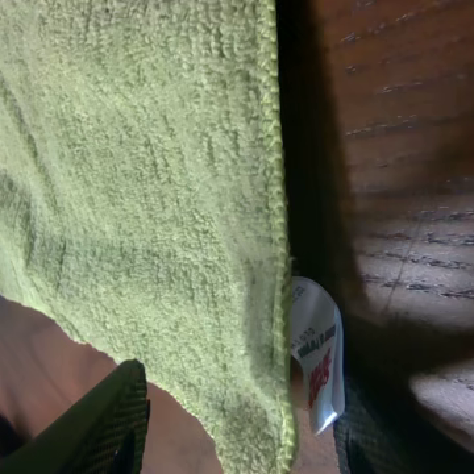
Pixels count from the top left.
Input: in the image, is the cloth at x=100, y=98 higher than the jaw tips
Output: Yes
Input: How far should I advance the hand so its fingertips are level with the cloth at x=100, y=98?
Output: Approximately 5.5 centimetres
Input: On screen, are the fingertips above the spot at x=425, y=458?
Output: Yes
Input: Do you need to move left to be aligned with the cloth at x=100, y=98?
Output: Yes
